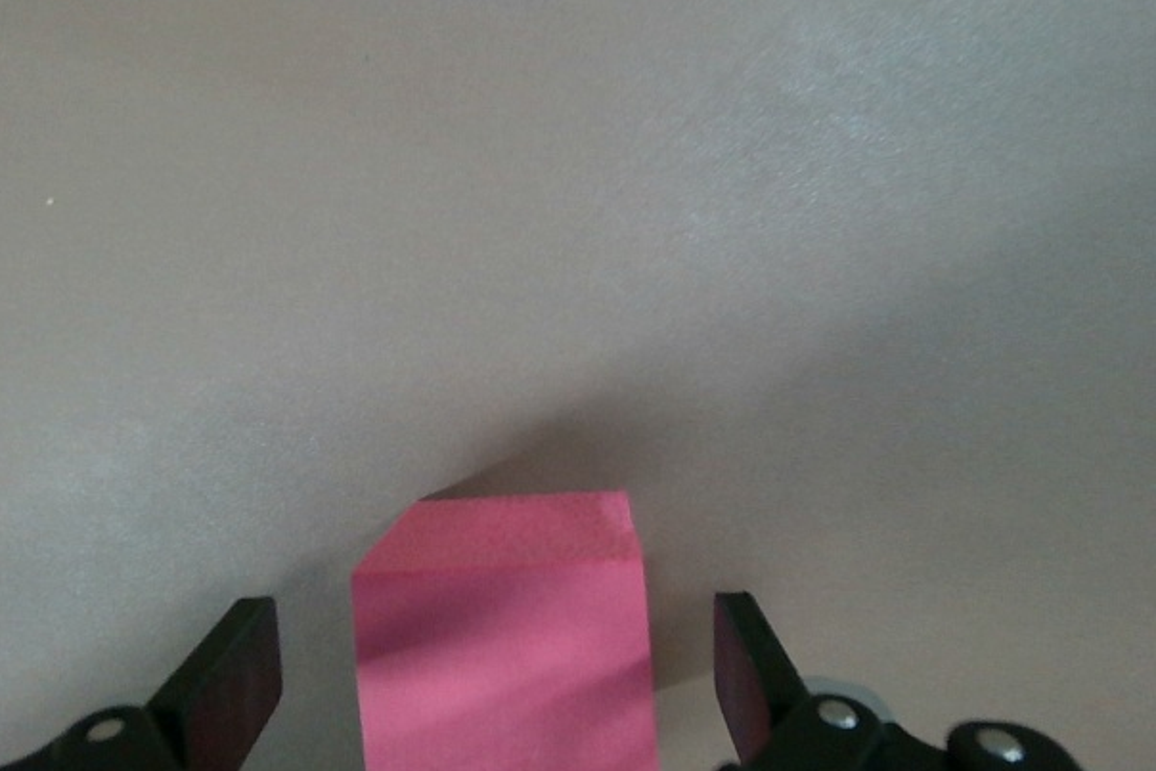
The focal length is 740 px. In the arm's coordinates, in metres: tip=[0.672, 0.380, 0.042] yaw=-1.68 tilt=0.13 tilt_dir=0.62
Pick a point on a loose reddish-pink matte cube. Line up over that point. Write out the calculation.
Loose reddish-pink matte cube: pixel (502, 638)
Going straight down, the gripper lands at: (499, 603)
Offset right in the image ≈ 0.003 m
Offset up in the image ≈ -0.002 m
Image right, in the arm's axes = (cos(yaw), sin(yaw)) = (cos(-1.68), sin(-1.68)) = (-0.109, -0.994)
Image up, in the arm's axes = (-sin(yaw), cos(yaw)) = (0.994, -0.109)
Move = offset right * image right + offset up * image up = 0.003 * (-0.109, -0.994) + (-0.002) * (0.994, -0.109) = (-0.002, -0.003) m
Target = tip + move = (0.672, 0.380) + (-0.002, -0.003) = (0.670, 0.377) m
Distance to move = sqrt((-0.002)^2 + (-0.003)^2) = 0.004 m
Lined up to begin with (within 0.02 m)? 0.004 < 0.02, so yes
